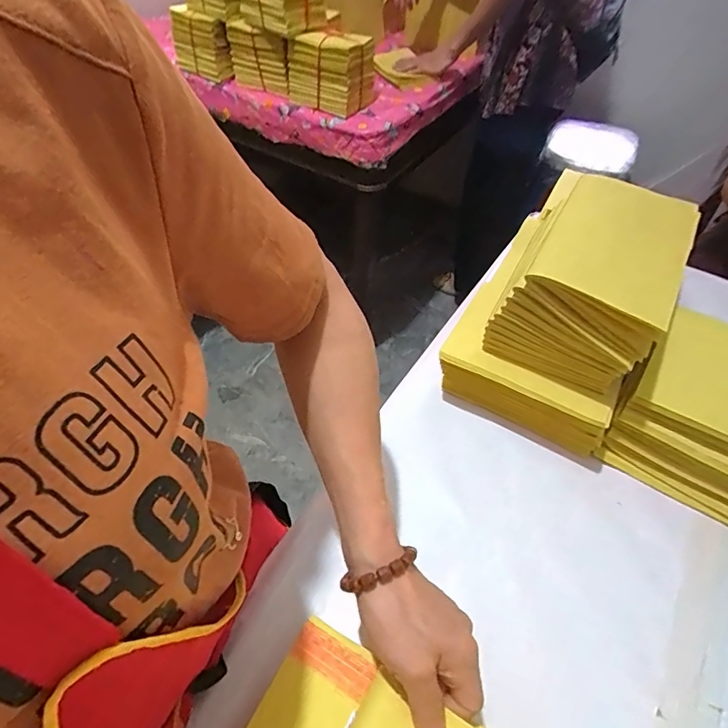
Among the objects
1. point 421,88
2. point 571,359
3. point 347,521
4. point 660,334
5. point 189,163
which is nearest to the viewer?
point 189,163

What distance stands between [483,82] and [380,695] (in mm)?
1439

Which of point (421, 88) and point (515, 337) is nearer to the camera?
point (515, 337)

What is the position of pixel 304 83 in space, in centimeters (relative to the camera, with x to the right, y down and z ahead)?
(-13.9, -65.7, 111.2)

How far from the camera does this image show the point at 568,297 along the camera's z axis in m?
0.375

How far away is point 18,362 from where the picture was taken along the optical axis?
0.131 m

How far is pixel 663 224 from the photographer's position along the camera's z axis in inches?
19.10

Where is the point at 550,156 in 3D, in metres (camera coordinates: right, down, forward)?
(0.626, -0.698, 1.594)

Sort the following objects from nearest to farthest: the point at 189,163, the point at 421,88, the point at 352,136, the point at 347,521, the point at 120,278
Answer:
the point at 120,278 → the point at 189,163 → the point at 347,521 → the point at 352,136 → the point at 421,88

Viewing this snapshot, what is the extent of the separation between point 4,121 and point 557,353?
403mm

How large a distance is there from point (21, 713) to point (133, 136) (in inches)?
7.46

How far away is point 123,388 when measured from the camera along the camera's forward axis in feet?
0.516

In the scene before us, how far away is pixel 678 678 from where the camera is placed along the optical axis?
365 millimetres

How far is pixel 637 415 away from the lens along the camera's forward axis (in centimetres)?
42.9

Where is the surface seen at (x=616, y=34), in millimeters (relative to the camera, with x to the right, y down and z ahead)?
(605, -791, 1138)

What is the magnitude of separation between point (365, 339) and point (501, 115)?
1208 millimetres

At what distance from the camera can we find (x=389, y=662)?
0.270 meters

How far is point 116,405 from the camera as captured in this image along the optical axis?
0.504 feet

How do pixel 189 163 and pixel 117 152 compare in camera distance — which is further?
pixel 189 163

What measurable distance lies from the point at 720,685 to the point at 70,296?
19.13 inches

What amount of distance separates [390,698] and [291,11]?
1.254m

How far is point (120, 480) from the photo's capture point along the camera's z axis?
0.150 metres

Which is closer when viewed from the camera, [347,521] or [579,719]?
[347,521]
